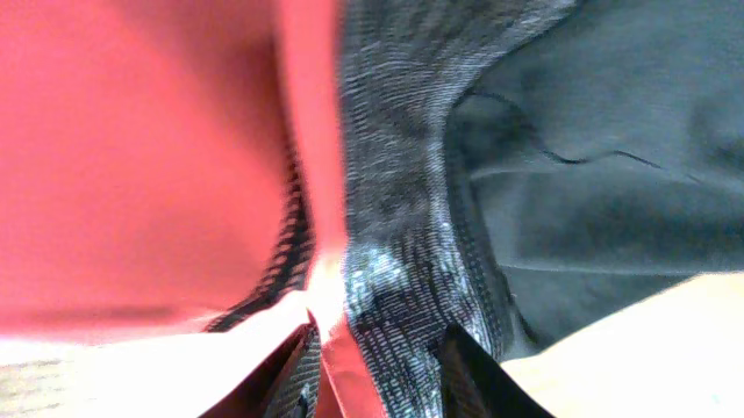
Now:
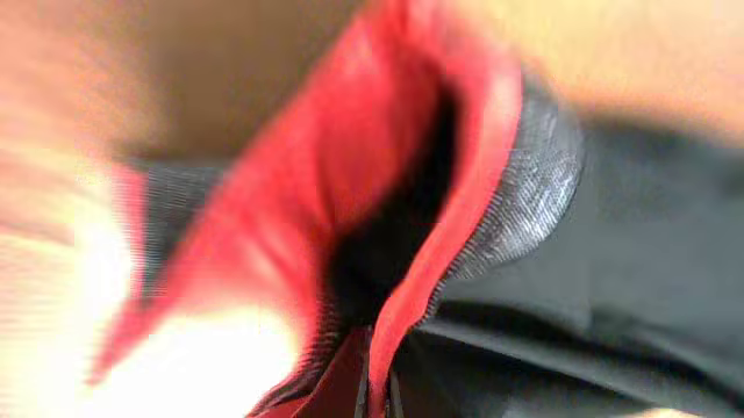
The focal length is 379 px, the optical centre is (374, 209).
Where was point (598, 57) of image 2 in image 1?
out of view
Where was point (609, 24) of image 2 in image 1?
out of view
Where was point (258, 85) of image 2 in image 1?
out of view
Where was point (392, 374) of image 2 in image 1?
on the gripper
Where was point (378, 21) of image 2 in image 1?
out of view
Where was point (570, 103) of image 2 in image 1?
out of view
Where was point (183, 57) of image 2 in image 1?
out of view
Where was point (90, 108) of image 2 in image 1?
out of view
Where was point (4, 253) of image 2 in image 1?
out of view
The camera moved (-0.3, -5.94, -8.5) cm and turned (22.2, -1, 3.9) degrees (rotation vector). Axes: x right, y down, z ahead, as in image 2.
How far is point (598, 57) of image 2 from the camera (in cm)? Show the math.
In image 1: out of view, so can't triangulate
Depth by eye ≈ 21.5 cm
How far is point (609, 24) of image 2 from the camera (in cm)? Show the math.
In image 1: out of view, so can't triangulate
Depth by eye ≈ 21.6 cm
